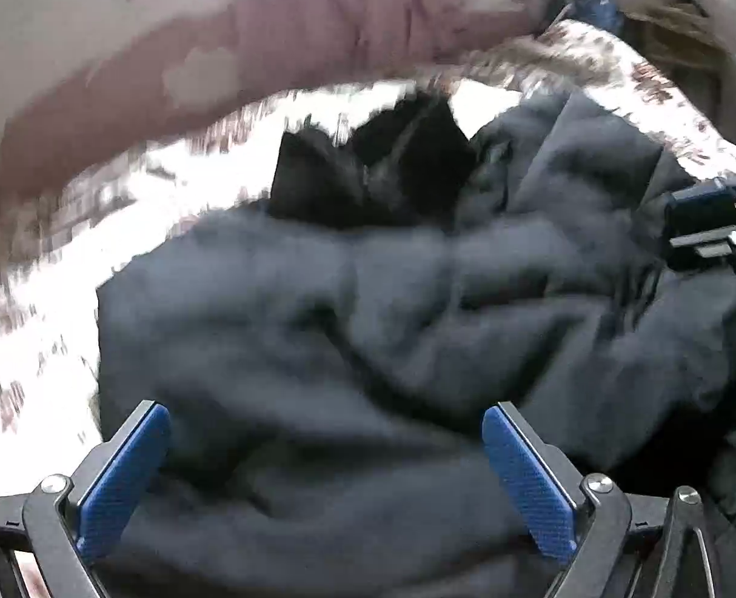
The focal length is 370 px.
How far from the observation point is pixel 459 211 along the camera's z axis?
319 mm

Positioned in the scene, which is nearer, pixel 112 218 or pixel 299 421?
pixel 299 421

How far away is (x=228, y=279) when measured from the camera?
18.9cm

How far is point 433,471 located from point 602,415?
67 millimetres

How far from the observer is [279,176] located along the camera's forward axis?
0.298 meters

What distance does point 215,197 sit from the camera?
21.81 inches

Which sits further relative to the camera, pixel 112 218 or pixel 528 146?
pixel 112 218

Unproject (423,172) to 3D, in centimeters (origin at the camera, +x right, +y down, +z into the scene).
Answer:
(5.3, -11.6, 32.9)

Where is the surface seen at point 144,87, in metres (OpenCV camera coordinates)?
(-0.571, -0.564, 0.739)

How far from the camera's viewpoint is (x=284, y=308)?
6.95 inches

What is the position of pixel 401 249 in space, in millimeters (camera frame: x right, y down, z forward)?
(20, -29, 218)

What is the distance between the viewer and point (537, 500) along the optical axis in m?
0.075

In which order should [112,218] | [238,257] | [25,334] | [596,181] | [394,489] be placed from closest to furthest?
[394,489]
[238,257]
[596,181]
[25,334]
[112,218]

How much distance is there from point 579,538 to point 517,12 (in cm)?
142.2

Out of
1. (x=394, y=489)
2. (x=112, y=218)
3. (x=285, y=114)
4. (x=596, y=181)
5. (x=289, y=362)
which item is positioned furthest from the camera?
(x=285, y=114)

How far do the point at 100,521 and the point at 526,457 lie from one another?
4.00 inches

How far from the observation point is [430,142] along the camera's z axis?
324 millimetres

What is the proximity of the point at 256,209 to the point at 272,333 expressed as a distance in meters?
0.170

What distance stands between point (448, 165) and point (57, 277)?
635 mm

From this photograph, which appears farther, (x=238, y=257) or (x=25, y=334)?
(x=25, y=334)

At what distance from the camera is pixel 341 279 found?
0.665 feet

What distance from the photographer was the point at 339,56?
2.759 feet

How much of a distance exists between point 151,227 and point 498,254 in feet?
1.729
